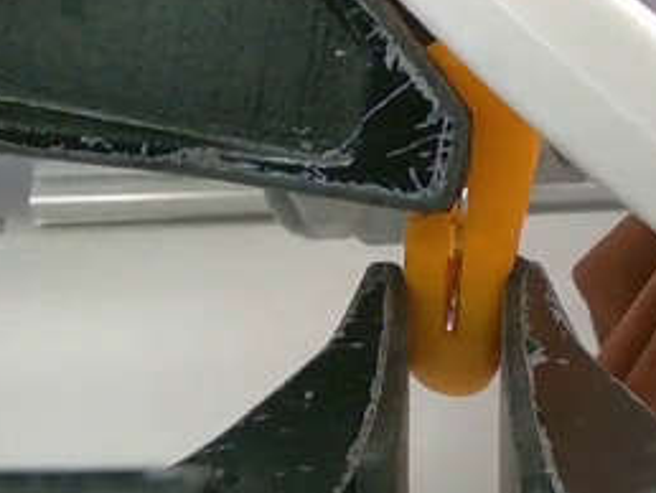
> Check: the orange clip at pixel [486, 237] nearer than 20 centimeters to camera?
A: No
B: Yes
B: Yes
> Quick sanity check: pixel [390, 69] more than 5 centimeters out from the camera?
A: Yes
B: No
A: Yes
> What is the direct line distance between pixel [565, 252] and the orange clip at pixel [486, 237]?
A: 356.5 centimeters
B: 190.4 centimeters
C: 101.7 centimeters
D: 54.3 centimeters
D: 54.3 centimeters
> Would you say pixel [242, 301] lies more than 100 centimeters from where the camera is?
A: Yes
B: No
B: No
> Find the distance between pixel [209, 247] and the camera.
A: 63.0 centimeters
B: 89.7 centimeters
C: 44.2 centimeters
A: 63.0 centimeters
